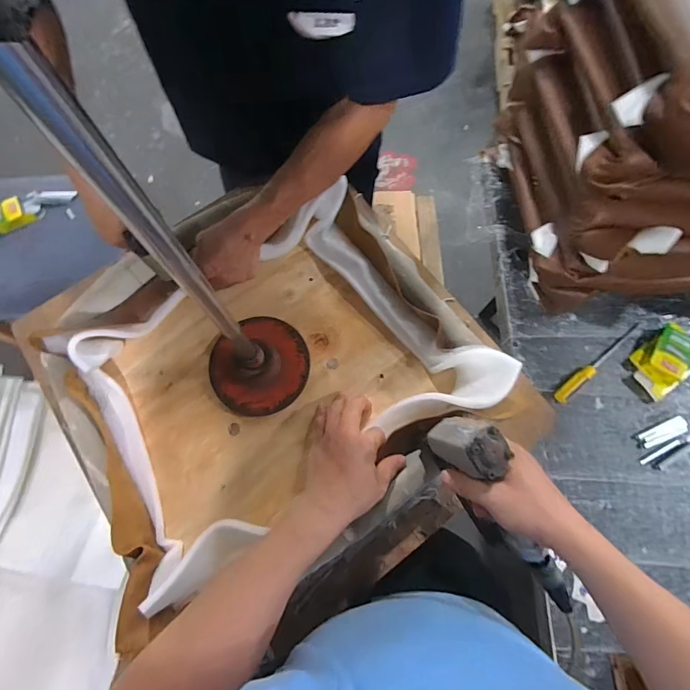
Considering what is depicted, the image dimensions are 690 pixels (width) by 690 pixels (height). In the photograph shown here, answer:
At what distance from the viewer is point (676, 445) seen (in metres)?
0.90

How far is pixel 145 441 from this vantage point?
0.56 m

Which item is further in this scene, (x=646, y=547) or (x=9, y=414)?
(x=9, y=414)

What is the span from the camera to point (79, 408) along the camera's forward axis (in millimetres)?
544

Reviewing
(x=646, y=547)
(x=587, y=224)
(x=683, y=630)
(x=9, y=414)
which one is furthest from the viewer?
(x=9, y=414)

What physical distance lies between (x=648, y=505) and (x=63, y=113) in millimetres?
1118

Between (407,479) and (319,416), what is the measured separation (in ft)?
0.46

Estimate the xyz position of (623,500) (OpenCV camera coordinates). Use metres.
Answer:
(0.583, 0.325, 0.868)

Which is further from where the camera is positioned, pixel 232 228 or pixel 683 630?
pixel 232 228

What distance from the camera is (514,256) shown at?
40.32 inches

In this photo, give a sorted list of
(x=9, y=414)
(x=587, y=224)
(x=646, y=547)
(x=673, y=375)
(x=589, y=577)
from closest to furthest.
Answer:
1. (x=589, y=577)
2. (x=587, y=224)
3. (x=646, y=547)
4. (x=673, y=375)
5. (x=9, y=414)

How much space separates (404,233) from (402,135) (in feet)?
2.45

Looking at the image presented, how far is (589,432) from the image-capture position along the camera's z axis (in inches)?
35.68

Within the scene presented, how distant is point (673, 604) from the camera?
1.142 ft

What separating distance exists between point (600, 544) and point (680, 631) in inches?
2.85

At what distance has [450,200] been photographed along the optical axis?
2253mm

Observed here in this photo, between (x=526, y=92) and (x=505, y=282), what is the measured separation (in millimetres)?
418

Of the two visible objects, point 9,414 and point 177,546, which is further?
point 9,414

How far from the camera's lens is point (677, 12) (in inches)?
20.04

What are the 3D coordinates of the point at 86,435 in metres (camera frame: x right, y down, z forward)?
(-0.358, 0.124, 0.539)

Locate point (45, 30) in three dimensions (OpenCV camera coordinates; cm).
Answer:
(-34.2, -35.9, 42.8)

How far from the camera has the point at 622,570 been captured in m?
0.37

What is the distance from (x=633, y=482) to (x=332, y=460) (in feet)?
2.50
